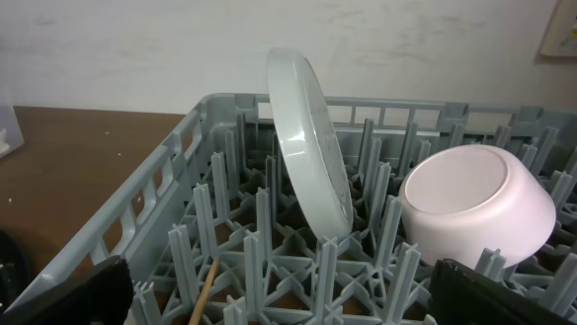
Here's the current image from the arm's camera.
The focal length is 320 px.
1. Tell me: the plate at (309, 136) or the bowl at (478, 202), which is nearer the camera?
plate
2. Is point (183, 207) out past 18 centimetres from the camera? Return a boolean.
True
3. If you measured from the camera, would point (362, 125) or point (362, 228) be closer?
point (362, 228)
